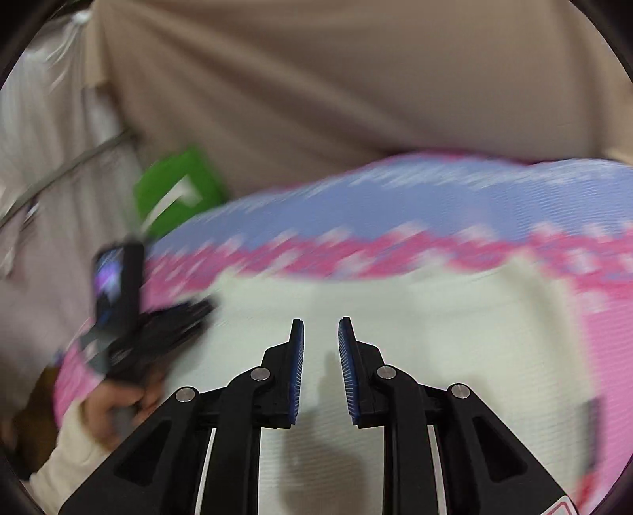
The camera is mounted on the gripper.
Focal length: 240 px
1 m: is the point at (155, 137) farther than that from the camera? No
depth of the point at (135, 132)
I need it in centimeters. 55.4 cm
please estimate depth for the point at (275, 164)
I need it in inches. 22.9 in
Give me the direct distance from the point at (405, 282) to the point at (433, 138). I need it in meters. 0.343 m
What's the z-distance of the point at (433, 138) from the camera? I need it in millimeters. 391 mm
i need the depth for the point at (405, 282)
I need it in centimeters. 22.5 cm
